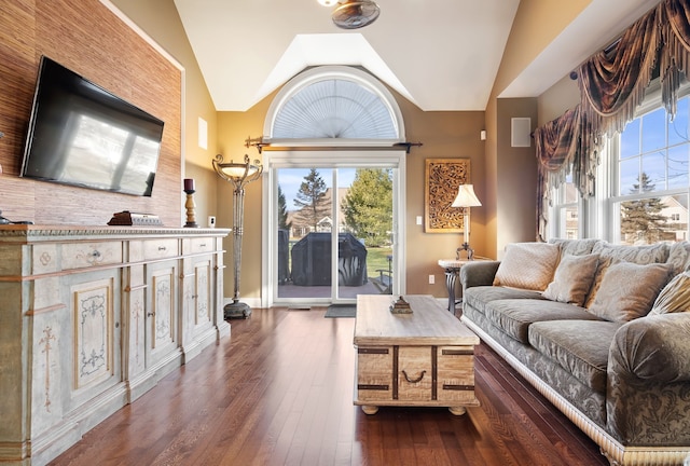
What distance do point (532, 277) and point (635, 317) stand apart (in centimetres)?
126

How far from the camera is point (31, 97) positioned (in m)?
2.24

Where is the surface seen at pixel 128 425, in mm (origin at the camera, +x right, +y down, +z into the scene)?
(-1141, 1016, 2016)

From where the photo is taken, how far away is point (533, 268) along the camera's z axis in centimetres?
342

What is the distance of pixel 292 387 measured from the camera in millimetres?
2484

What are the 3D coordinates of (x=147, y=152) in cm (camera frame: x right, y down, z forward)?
(-165, -67, 319)

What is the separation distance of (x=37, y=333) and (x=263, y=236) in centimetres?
345

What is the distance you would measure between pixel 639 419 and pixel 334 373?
5.76ft

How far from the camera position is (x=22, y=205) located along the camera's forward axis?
2184 millimetres

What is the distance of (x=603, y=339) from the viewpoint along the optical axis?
1876 millimetres

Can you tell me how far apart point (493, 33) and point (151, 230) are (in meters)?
3.97

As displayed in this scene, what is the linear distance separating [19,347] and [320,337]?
95.5 inches

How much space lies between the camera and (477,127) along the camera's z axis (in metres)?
5.04

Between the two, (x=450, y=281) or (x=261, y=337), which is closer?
(x=261, y=337)

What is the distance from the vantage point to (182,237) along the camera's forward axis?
299 centimetres

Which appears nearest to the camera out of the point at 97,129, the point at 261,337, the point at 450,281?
the point at 97,129

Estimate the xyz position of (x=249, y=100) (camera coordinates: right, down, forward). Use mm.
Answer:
(-1234, -1708, 4938)

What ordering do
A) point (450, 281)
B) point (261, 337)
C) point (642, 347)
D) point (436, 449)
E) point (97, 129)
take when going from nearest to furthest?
point (642, 347), point (436, 449), point (97, 129), point (261, 337), point (450, 281)

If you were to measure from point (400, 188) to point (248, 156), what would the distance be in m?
2.04

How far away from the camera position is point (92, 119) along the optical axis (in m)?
2.52

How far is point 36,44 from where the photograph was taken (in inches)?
89.7

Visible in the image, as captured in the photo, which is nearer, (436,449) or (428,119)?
(436,449)
